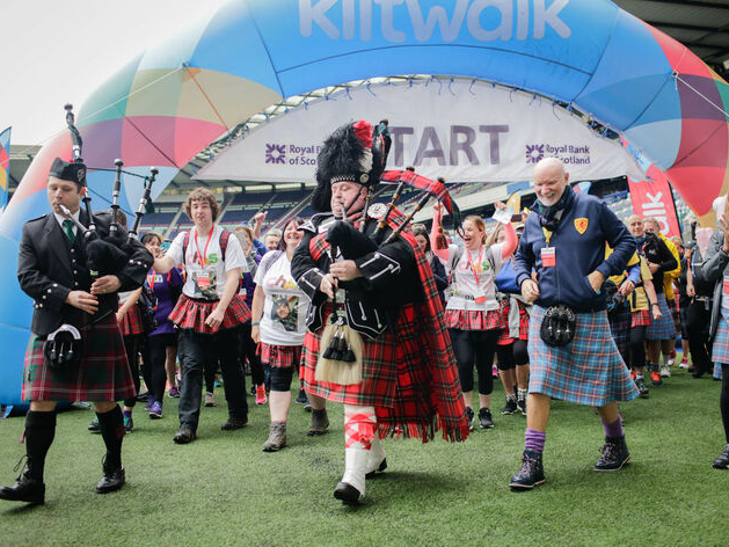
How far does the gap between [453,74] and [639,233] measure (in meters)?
2.70

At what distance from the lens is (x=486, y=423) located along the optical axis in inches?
174

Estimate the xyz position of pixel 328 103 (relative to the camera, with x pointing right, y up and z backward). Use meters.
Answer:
(-0.42, 2.00, -6.98)

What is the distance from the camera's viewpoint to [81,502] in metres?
2.90

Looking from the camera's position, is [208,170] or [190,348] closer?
[190,348]

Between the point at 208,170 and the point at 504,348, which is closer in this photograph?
the point at 504,348

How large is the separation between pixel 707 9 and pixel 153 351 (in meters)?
13.0

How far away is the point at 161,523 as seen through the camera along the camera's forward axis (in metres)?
2.58

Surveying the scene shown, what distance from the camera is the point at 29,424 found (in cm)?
289

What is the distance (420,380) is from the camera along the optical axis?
310cm

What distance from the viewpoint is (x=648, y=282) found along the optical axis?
5952 mm

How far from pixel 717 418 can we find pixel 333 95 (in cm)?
509

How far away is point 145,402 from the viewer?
6.25 meters

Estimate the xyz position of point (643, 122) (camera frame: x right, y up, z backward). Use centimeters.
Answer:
(309, 167, -653)

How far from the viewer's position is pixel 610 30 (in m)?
6.28

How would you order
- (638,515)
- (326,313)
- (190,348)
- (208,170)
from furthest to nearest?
(208,170)
(190,348)
(326,313)
(638,515)

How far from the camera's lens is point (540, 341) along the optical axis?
314cm

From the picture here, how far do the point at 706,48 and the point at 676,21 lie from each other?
1.96 metres

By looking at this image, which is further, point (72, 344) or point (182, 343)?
point (182, 343)

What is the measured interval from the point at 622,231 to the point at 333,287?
1600 mm

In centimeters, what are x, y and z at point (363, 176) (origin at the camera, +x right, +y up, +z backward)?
(-1, 49, -300)

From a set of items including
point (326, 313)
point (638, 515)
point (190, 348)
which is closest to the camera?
point (638, 515)

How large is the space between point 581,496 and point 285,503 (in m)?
1.39
